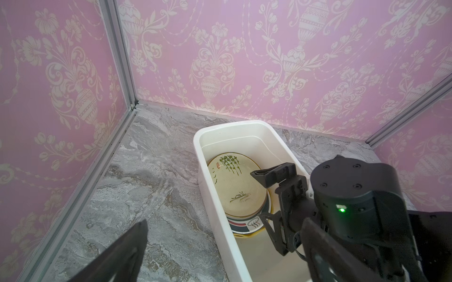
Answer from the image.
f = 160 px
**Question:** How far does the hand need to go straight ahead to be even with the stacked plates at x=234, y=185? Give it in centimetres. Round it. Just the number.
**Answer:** 29

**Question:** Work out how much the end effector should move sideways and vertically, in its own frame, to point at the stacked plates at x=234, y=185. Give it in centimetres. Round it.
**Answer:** right by 3, down by 23

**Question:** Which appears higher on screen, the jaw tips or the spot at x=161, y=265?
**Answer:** the jaw tips

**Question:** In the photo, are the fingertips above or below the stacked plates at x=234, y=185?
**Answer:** below

